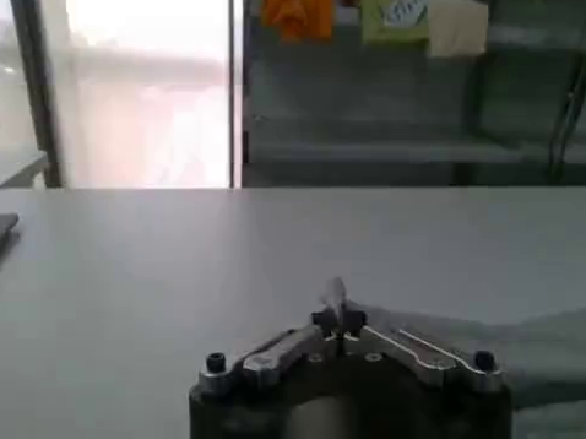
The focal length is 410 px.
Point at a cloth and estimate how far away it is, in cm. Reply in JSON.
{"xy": [296, 6], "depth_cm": 99.2}
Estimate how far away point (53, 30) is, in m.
1.421
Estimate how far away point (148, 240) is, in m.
0.420
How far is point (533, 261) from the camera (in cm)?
44.1
